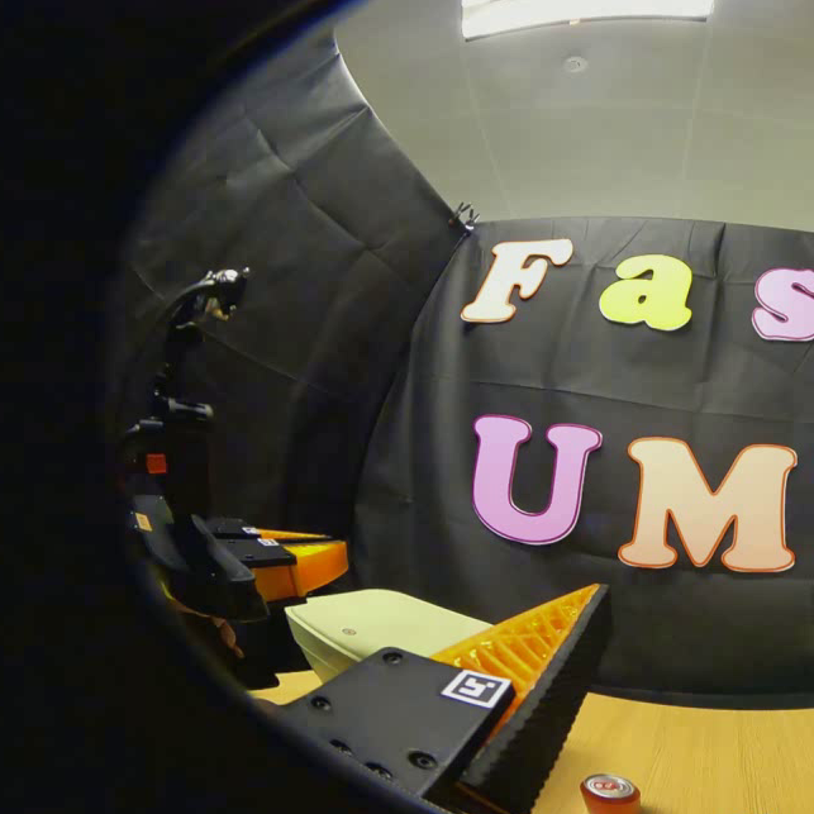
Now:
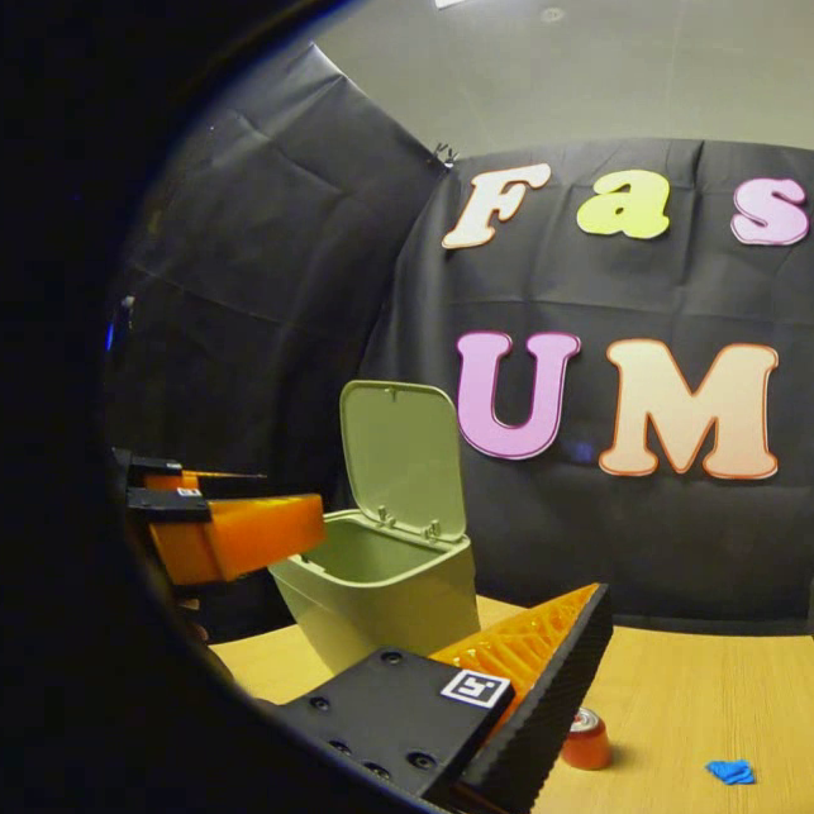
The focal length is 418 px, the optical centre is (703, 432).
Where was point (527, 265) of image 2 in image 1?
[548, 348]
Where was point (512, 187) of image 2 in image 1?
[533, 262]
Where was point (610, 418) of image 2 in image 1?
[630, 513]
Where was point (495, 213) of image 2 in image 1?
[516, 289]
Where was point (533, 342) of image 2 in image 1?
[554, 433]
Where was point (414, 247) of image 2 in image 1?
[432, 314]
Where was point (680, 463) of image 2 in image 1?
[699, 558]
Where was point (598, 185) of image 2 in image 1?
[620, 269]
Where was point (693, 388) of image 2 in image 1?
[713, 487]
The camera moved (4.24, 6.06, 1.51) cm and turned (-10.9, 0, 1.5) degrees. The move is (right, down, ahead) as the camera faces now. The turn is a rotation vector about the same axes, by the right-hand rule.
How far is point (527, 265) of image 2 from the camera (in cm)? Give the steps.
Same point in image 1: (548, 348)
Lens distortion: too large to triangulate
Depth: about 85.0 cm
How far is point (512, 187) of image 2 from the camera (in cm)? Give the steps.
Same point in image 1: (533, 262)
Lens distortion: too large to triangulate
Depth: about 89.0 cm
